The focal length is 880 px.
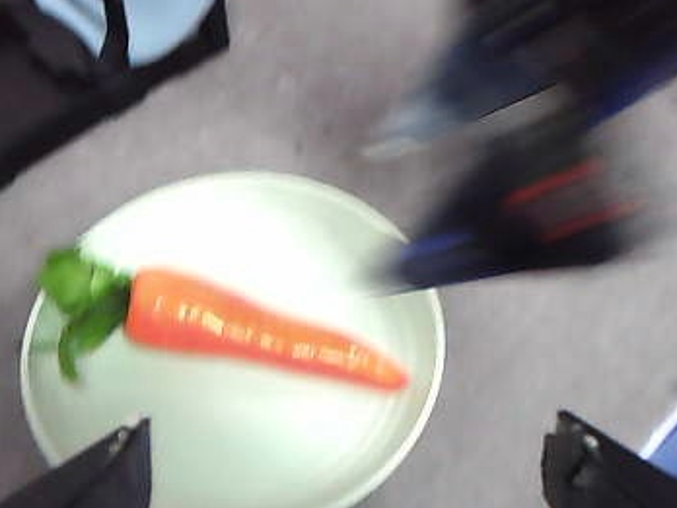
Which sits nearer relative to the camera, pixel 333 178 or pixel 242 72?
pixel 333 178

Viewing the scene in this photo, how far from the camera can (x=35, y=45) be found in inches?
21.63

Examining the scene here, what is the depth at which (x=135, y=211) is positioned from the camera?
46.7cm

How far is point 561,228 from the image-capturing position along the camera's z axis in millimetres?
258

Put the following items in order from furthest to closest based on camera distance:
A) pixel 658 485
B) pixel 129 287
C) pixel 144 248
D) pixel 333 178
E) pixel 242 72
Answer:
pixel 242 72, pixel 333 178, pixel 144 248, pixel 129 287, pixel 658 485

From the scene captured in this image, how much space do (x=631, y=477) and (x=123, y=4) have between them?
1.520ft

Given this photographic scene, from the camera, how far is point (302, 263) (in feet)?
1.553

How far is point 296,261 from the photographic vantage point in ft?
1.554

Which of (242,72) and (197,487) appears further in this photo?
(242,72)

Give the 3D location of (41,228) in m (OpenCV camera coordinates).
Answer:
(-0.163, -0.014, 0.490)

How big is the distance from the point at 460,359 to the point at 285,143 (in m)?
0.174

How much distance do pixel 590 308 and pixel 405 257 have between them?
0.193 m

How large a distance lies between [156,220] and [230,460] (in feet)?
0.445

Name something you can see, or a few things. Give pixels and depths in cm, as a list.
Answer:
- plate [232,450]: 41.4 cm

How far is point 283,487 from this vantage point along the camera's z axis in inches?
15.86

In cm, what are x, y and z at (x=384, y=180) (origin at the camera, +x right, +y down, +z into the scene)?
(2.7, -4.3, 51.5)

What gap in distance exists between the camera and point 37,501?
0.102 metres

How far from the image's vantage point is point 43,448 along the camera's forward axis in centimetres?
39.2
